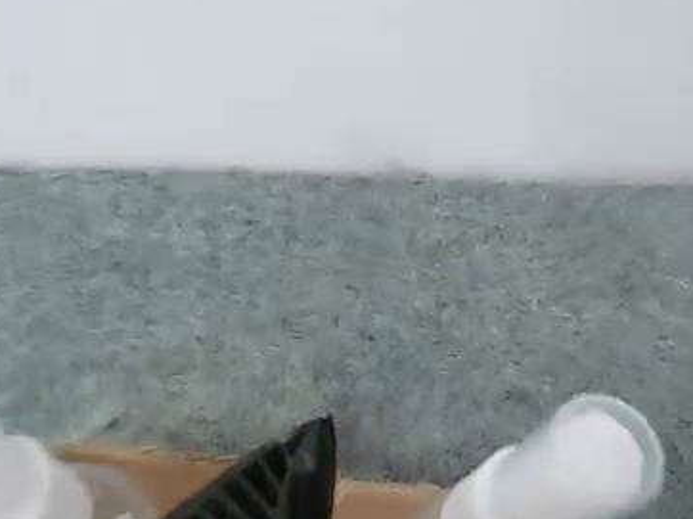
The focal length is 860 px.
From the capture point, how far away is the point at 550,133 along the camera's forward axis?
1.596ft

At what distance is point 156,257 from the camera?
19.05 inches

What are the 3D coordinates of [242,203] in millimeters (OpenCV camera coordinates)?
(-59, -31, 498)

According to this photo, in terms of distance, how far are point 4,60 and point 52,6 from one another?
0.054 m

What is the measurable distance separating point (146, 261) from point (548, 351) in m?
0.222

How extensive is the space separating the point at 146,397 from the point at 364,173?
0.183 metres

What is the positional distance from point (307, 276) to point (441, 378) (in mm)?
96

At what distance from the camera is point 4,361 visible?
1.486ft

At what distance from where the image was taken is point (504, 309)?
17.44 inches

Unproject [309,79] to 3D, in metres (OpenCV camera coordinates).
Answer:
(-0.020, -0.100, 0.487)

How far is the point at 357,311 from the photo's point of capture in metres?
0.448

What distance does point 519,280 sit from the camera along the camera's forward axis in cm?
45.4

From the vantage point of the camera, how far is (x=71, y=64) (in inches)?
19.62

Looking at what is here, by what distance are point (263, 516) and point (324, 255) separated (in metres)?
0.369

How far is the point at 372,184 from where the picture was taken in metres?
0.504

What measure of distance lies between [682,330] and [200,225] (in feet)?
0.874

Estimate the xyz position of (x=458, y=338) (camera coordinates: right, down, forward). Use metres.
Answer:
(0.057, 0.040, 0.433)

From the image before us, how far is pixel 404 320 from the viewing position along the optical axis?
44.3 cm
